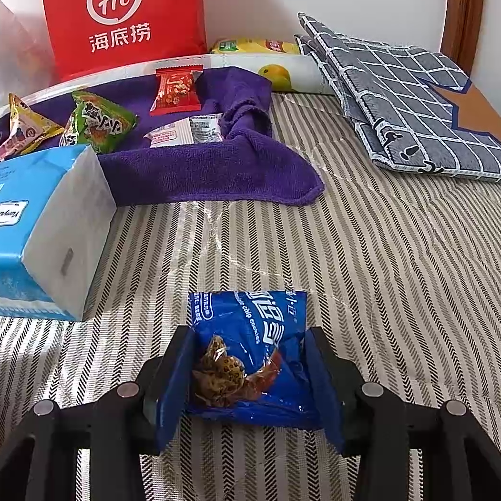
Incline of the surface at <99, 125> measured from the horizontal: 76 degrees
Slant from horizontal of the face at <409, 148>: 20 degrees
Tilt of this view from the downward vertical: 42 degrees
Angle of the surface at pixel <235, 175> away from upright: 5 degrees
